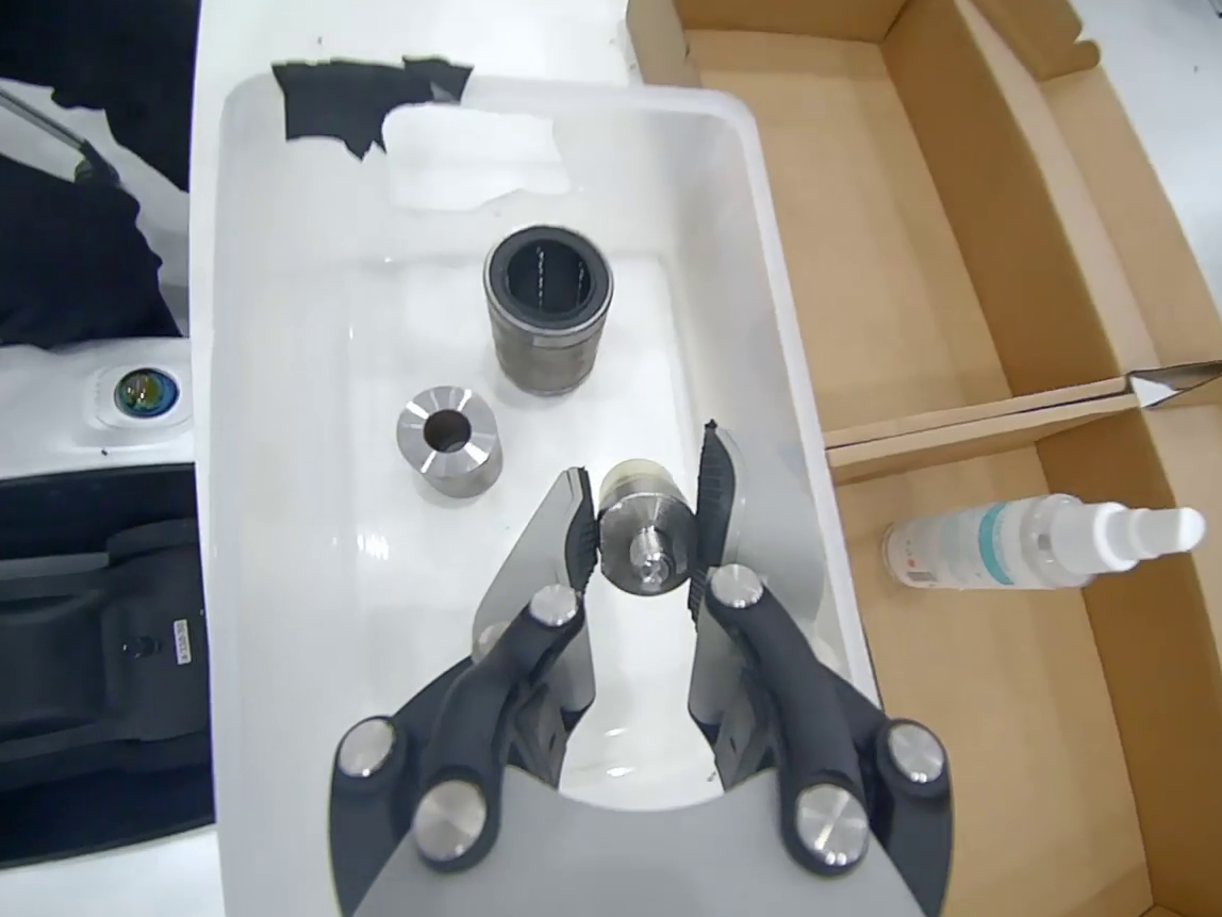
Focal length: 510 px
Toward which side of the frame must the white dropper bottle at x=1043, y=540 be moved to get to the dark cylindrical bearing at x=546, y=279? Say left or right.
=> Left
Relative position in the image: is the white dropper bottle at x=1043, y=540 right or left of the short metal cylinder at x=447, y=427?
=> Right
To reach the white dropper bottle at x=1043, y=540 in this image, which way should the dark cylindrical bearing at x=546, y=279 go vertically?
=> Down
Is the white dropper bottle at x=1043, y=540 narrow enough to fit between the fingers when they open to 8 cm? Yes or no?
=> Yes
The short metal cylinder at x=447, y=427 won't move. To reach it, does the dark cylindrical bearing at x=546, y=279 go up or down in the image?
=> Down
